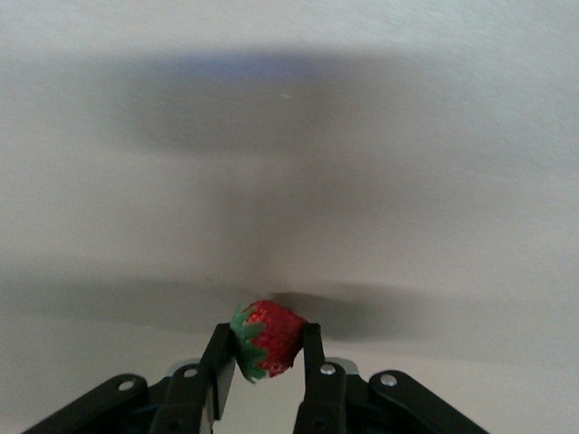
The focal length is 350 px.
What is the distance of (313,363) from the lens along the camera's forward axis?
124 mm

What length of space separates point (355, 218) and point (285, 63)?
62mm

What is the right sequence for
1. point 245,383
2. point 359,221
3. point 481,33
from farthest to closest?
point 245,383 > point 359,221 > point 481,33

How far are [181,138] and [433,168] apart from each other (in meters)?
0.095

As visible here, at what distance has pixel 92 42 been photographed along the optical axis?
12.3 cm

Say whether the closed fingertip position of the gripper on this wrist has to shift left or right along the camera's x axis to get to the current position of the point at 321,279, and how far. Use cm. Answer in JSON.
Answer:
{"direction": "right", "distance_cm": 2.4}

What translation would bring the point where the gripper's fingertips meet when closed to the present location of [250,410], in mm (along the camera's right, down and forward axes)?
(-13, 49, 32)

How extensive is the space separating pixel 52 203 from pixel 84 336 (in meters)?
0.078

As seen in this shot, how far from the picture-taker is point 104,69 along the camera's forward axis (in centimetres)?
12.6

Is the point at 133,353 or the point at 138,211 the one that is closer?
the point at 138,211

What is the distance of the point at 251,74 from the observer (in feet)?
0.396

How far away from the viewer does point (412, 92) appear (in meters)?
0.117

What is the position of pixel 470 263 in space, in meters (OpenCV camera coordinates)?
(0.072, 0.018, 0.140)

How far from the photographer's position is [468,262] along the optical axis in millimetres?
140

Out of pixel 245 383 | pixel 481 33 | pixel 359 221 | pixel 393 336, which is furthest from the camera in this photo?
pixel 245 383

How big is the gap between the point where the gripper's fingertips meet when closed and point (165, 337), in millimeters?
57

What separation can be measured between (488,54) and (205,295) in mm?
146

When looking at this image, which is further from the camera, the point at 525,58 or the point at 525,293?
the point at 525,293

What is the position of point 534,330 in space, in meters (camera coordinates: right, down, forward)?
(0.105, 0.048, 0.150)

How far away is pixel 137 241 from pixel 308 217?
78 mm

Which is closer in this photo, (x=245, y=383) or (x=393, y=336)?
(x=393, y=336)

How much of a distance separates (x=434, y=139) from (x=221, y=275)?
0.104 m

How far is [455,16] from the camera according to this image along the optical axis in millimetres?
106

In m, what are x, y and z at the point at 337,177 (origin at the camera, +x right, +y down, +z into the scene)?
(0.017, -0.015, 0.132)

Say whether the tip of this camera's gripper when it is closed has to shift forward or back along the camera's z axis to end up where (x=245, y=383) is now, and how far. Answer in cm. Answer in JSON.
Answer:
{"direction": "forward", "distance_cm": 2.3}

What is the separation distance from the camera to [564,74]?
0.109m

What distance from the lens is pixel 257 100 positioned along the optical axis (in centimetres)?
12.4
